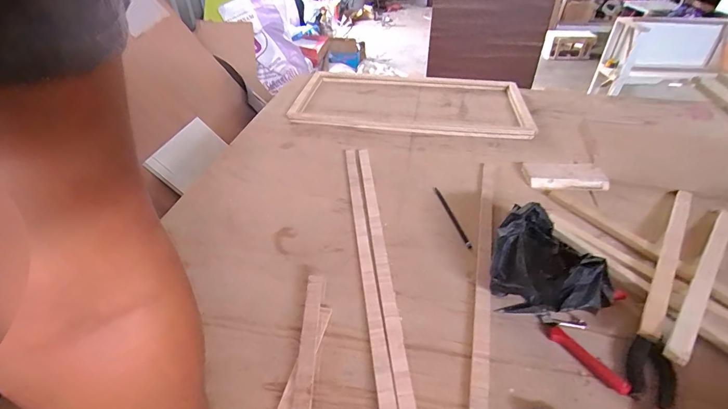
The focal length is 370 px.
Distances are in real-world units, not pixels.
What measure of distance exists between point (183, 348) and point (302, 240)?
0.422 metres

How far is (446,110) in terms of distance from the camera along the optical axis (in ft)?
3.346

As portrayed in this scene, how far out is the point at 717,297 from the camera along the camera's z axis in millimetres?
528

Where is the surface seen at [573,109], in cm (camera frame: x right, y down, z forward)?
(56.9, -25.9, 100.8)

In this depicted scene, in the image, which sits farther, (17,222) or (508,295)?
(508,295)

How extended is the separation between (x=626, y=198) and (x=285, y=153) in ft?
2.316

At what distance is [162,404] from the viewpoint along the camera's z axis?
21.8 centimetres

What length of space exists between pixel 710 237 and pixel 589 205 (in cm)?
17.5

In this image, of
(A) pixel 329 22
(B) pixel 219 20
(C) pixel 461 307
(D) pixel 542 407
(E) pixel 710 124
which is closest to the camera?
(D) pixel 542 407

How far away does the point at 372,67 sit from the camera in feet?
8.707

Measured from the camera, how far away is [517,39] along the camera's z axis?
4.725 ft

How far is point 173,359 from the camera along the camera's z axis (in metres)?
0.220

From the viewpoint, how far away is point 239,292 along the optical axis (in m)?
0.580

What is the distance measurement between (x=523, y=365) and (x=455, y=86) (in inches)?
35.17

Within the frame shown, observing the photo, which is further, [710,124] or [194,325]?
[710,124]

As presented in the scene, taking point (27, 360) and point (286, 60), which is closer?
point (27, 360)

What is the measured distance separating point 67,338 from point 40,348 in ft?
0.034

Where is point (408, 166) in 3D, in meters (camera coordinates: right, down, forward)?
(0.097, -0.081, 0.800)

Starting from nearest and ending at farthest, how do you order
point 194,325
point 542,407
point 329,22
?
1. point 194,325
2. point 542,407
3. point 329,22

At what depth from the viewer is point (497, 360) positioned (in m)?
0.477

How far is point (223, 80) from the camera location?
1781mm

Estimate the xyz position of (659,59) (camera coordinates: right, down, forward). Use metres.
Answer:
(1.581, -0.777, 1.985)

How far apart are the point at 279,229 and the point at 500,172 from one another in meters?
0.491
